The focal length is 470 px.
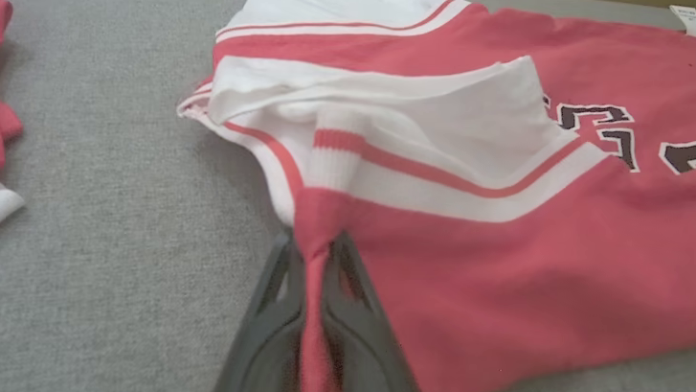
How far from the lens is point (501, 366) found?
0.452ft

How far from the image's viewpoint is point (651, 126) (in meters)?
0.251

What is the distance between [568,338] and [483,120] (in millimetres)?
78

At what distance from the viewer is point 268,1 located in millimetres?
278

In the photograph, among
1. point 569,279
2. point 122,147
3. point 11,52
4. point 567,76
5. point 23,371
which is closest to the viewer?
point 23,371

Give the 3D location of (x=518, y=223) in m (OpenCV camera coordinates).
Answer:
(0.057, 0.009, 0.161)

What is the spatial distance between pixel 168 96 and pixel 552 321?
17.9 centimetres

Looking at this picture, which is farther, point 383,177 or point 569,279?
point 569,279

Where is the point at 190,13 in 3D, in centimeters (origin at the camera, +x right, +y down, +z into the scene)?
(-9.5, -11.1, 27.7)

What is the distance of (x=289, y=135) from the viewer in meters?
0.140

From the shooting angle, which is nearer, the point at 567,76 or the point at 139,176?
the point at 139,176

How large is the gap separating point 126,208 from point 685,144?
10.53 inches

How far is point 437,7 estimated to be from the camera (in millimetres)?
297

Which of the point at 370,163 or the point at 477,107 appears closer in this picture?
the point at 370,163

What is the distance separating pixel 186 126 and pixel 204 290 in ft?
0.268

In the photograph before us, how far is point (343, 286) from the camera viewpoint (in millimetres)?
89

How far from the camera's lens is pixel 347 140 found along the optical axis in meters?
0.117

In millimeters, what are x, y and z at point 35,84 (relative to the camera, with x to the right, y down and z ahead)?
(-142, -51, 201)

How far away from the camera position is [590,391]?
0.492ft

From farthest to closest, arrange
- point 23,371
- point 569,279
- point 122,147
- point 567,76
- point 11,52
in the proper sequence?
1. point 567,76
2. point 11,52
3. point 122,147
4. point 569,279
5. point 23,371

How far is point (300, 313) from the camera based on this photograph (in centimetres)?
8.0

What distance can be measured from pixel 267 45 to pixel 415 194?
14.3cm

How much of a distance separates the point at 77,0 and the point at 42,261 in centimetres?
20.7
